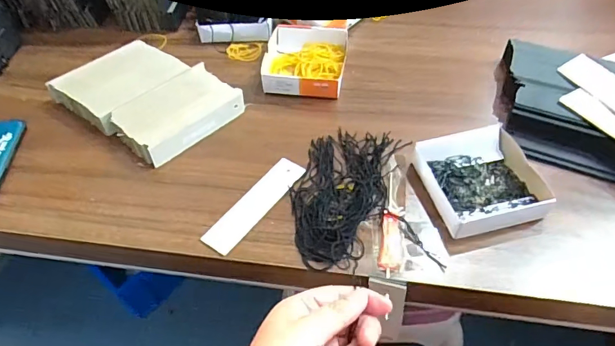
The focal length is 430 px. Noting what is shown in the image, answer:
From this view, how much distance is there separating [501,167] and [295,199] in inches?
8.66

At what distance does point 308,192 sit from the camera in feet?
1.450

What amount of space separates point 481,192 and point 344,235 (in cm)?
15.1

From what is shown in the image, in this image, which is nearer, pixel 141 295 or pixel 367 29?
pixel 367 29

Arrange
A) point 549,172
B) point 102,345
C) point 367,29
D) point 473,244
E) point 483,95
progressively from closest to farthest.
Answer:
point 473,244, point 549,172, point 483,95, point 367,29, point 102,345

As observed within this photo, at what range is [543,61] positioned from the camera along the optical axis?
0.516 meters

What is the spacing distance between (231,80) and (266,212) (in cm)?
22.7

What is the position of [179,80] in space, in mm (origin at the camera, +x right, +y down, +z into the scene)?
(-156, -112, 525)

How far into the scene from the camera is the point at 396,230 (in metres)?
0.410

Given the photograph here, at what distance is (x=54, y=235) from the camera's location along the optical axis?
422 millimetres

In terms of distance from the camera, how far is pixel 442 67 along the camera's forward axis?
580mm

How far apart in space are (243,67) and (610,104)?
44.0cm

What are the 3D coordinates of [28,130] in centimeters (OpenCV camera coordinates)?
(-33.8, -5.1, 52.1)

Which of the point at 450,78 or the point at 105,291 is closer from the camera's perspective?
the point at 450,78

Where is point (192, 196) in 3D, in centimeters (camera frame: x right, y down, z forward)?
(-12.1, 2.5, 45.3)

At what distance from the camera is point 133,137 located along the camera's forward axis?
0.467 meters

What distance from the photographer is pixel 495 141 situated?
1.519ft

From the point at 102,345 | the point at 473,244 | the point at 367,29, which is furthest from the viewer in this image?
the point at 102,345

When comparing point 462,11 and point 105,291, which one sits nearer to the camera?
point 462,11

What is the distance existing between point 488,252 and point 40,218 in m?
0.438

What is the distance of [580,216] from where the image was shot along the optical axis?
1.406ft

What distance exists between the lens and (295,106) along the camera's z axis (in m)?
0.545

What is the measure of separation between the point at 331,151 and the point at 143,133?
0.207 m
